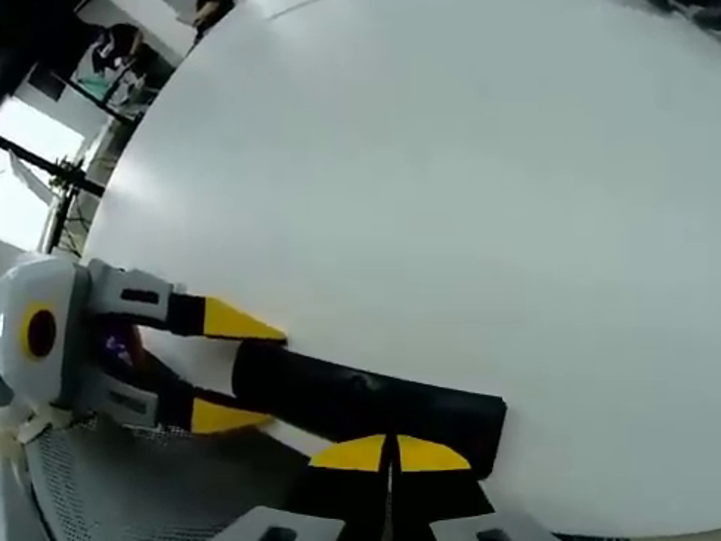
The point at column 566, row 420 is at a depth of 10.1 centimeters.
The vector from the point at column 517, row 444 to the point at column 232, row 148 has a length of 32.8 centimeters.
In camera coordinates, the point at column 426, row 18 has a depth of 22.4 centimeters.
The point at column 232, row 148 is at a depth of 27.9 centimeters.
